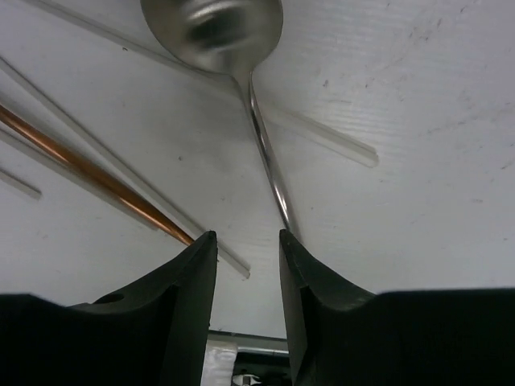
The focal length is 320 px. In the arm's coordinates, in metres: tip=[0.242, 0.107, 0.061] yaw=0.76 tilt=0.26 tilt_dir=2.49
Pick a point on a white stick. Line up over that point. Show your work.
White stick: pixel (346, 145)
Where the gripper would land: (252, 191)
Offset right in the image ~ 0.047 m
Offset up in the image ~ 0.029 m
Image right, in the arm's axes = (cos(yaw), sin(yaw)) = (cos(0.76), sin(0.76)) = (0.725, 0.689)
Image up, in the arm's axes = (-sin(yaw), cos(yaw)) = (-0.689, 0.725)
Move = offset right * image right + offset up * image up = 0.047 * (0.725, 0.689) + 0.029 * (-0.689, 0.725) = (0.014, 0.053) m
New position = tip + move = (0.242, 0.107) + (0.014, 0.053) = (0.256, 0.160) m
Length of the move = sqrt(0.014**2 + 0.053**2) = 0.055 m
Lined up already (within 0.02 m)? 0.055 >= 0.02, so no
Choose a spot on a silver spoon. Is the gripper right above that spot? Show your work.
Silver spoon: pixel (217, 36)
Where the gripper would land: (252, 191)
Offset right in the image ~ -0.012 m
Offset up in the image ~ 0.080 m
Image right, in the arm's axes = (cos(yaw), sin(yaw)) = (cos(0.76), sin(0.76)) = (0.725, 0.689)
Image up, in the arm's axes = (-sin(yaw), cos(yaw)) = (-0.689, 0.725)
Move = offset right * image right + offset up * image up = -0.012 * (0.725, 0.689) + 0.080 * (-0.689, 0.725) = (-0.064, 0.050) m
New position = tip + move = (0.242, 0.107) + (-0.064, 0.050) = (0.178, 0.157) m
Length of the move = sqrt((-0.064)**2 + 0.050**2) = 0.081 m
Lined up (within 0.02 m)? 0.081 >= 0.02, so no
